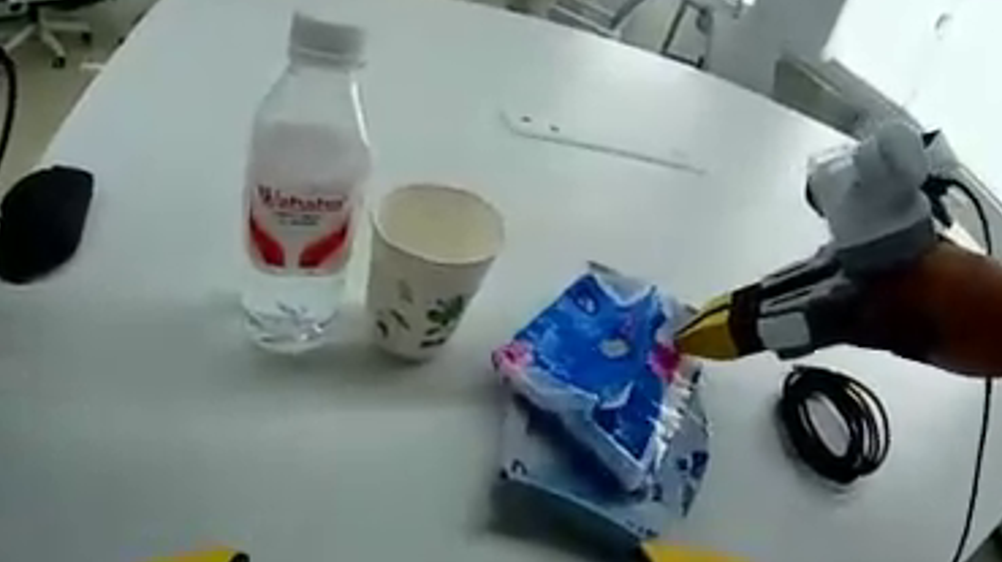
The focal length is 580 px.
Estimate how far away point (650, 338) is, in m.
0.346
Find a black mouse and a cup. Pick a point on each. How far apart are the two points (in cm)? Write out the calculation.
Black mouse: pixel (42, 221), depth ≈ 29.0 cm
Cup: pixel (430, 270), depth ≈ 26.9 cm
Difference in the image plane ≈ 24.4 cm
Depth difference = 29.0 - 26.9 = 2.1 cm
Distance = √(difference in the image plane² + depth difference²) = √(24.4² + 2.1²) = 24.5 cm
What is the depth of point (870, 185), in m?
0.235
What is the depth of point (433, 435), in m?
0.293
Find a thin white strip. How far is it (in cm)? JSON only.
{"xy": [601, 142], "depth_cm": 64.7}
